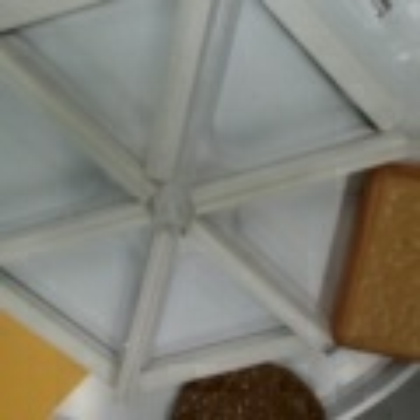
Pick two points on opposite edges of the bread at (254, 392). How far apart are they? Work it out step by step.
Physical span ~ 5.9 cm
Edges: (183, 392), (309, 392)
Span in the image = 309 - 183 = 126 px
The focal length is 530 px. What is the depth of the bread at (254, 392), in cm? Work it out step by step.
Depth = focal length * physical span / span in the image = 530 * 5.9 / 126 = 24.8 cm
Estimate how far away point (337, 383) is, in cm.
25.4
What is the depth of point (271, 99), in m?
0.202
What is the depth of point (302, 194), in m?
0.218
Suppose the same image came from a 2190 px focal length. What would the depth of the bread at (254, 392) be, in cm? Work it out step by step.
Depth = focal length * physical span / span in the image = 2190 * 5.9 / 126 = 102.5 cm
